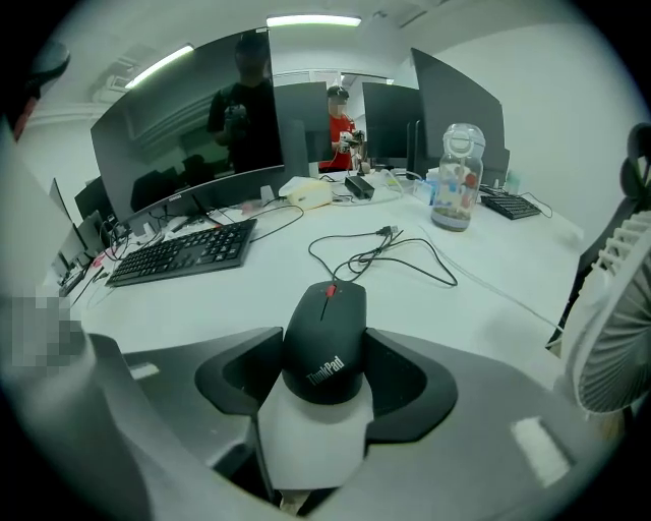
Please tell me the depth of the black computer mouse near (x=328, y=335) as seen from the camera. The black computer mouse near (x=328, y=335) sits about 0.081m away.
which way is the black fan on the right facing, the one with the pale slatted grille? The fan with that grille is white
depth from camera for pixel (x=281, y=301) The depth is 0.153m.
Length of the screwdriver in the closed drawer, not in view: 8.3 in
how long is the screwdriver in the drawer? The screwdriver is 8.3 in long.
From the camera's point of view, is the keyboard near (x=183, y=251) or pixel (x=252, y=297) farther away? The keyboard near (x=183, y=251).
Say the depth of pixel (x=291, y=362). The depth is 0.080m.
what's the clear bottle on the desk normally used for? Holding drinks
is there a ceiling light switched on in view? Yes, a ceiling light is on.
